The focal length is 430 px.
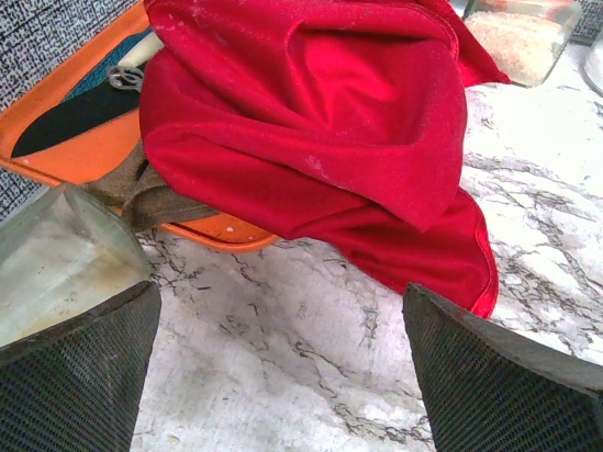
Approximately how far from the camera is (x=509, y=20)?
34.5 cm

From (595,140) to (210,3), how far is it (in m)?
0.293

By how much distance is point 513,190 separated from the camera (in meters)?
0.297

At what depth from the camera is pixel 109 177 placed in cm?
23.7

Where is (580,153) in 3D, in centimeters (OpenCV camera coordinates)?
(20.5, -5.3, 32.3)

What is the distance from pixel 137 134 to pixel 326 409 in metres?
0.221

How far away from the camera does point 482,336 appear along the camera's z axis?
0.094 m

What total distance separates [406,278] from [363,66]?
13.0 cm

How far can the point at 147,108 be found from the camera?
0.232 meters

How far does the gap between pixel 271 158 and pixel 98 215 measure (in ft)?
0.296

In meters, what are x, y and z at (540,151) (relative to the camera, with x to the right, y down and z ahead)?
(0.175, -0.054, 0.321)

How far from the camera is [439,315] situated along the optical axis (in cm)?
11.3

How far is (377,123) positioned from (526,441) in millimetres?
204

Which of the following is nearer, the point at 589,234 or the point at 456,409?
the point at 456,409

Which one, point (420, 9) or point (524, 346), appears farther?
point (420, 9)

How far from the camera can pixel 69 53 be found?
330 millimetres

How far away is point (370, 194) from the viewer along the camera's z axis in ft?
0.662

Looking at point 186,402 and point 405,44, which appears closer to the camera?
point 186,402

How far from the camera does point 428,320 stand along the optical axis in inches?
4.80

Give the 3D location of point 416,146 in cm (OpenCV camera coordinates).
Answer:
(5.1, -3.5, 19.5)

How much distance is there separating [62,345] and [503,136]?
327mm

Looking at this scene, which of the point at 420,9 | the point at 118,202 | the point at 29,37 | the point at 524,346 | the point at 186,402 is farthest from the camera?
the point at 29,37

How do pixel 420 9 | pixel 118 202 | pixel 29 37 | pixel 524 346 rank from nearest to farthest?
pixel 524 346, pixel 118 202, pixel 420 9, pixel 29 37
